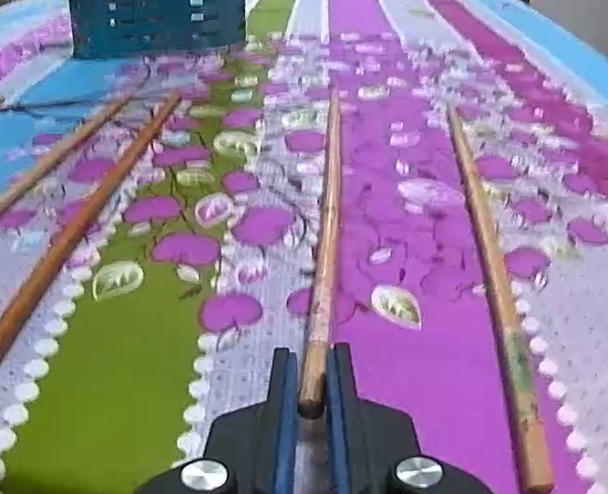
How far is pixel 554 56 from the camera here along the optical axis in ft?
1.436

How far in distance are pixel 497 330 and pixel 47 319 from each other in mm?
139

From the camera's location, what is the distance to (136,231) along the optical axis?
20.5 cm

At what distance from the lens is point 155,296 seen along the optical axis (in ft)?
0.571

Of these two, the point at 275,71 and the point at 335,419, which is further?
the point at 275,71

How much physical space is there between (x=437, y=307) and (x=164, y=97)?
0.751ft

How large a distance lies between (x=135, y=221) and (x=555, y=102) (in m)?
0.273

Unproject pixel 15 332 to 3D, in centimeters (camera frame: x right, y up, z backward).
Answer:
(-9.0, -2.7, -15.7)

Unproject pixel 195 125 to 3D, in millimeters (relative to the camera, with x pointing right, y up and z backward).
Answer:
(-58, 64, -289)

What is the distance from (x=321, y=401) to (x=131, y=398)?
5.1 centimetres

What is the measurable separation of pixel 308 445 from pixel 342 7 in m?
0.545

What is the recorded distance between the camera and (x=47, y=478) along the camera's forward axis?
4.59 inches

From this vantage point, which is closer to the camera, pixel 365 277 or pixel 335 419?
pixel 335 419

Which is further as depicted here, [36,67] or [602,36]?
[602,36]

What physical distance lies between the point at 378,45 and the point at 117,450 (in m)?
0.389

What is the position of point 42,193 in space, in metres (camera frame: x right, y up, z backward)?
(-0.116, 0.023, -0.229)

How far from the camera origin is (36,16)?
0.612m

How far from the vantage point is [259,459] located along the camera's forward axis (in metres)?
0.087

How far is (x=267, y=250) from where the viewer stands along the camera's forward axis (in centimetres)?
19.5

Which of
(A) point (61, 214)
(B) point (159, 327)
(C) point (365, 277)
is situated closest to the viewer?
(B) point (159, 327)

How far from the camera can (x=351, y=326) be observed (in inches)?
6.46

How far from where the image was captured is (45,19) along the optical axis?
590 millimetres

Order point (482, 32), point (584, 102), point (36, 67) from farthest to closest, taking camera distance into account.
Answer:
point (482, 32), point (36, 67), point (584, 102)
